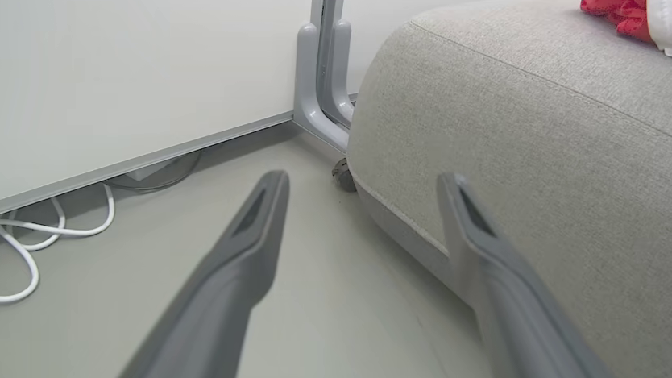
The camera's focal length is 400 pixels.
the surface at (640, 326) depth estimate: 29.1 cm
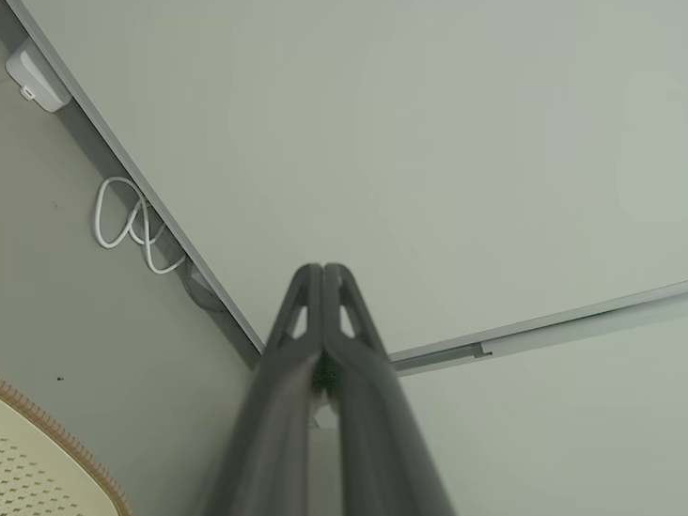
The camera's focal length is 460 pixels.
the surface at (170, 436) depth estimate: 73.1 cm
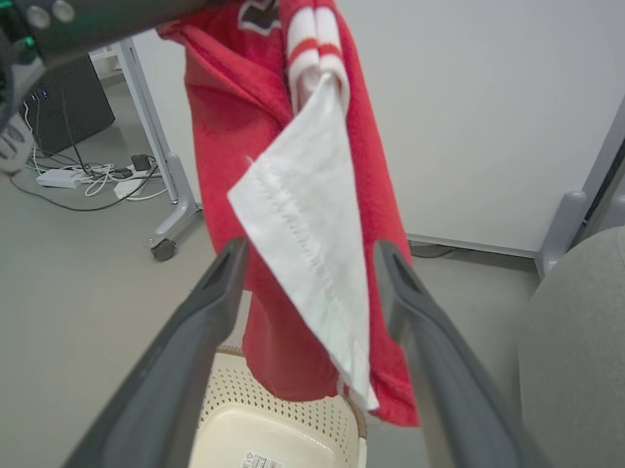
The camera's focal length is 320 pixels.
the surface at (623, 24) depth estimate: 41.9 cm
